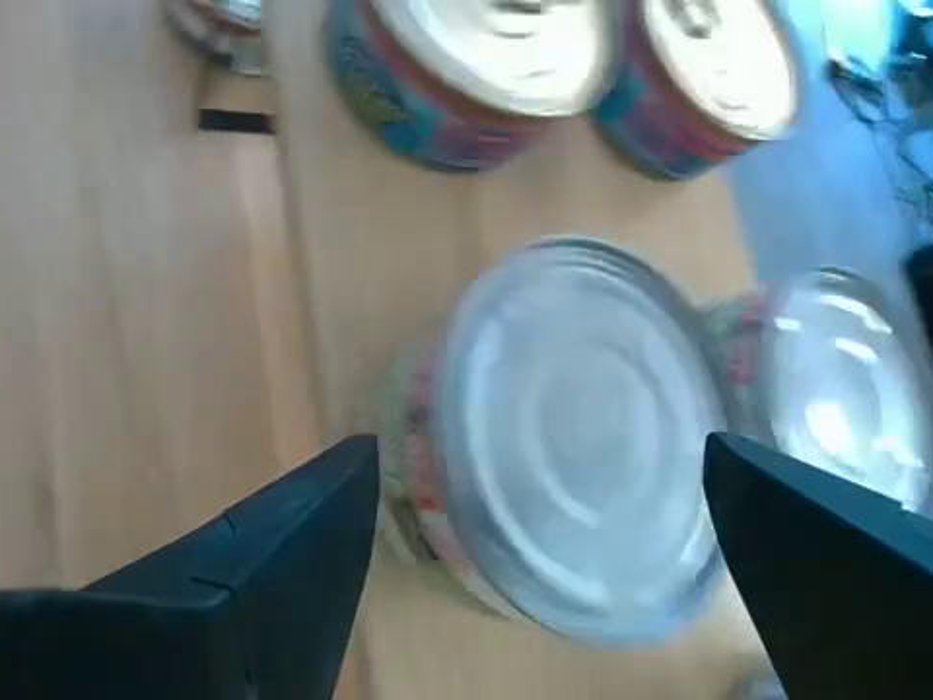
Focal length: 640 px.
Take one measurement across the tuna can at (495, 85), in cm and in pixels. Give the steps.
Actual size ≈ 8.1 cm
Opposite edges: (339, 85), (605, 85)
Size in pixels = 605 - 339 = 266 px
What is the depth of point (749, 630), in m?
0.23
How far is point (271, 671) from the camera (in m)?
0.07
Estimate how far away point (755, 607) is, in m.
0.09
